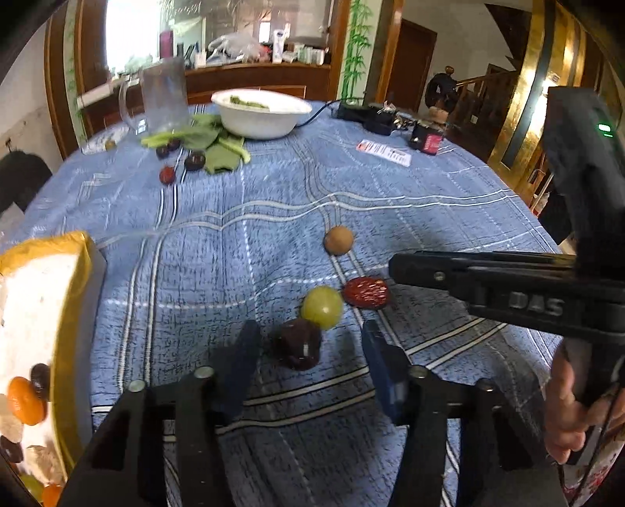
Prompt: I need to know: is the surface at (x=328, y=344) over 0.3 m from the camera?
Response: No

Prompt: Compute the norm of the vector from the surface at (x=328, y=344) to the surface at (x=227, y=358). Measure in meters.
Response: 0.069

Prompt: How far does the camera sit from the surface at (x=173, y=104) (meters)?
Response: 0.280

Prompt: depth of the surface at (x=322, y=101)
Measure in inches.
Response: 36.2

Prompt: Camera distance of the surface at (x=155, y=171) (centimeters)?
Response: 24.7

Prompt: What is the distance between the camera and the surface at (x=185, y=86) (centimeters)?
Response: 27.8

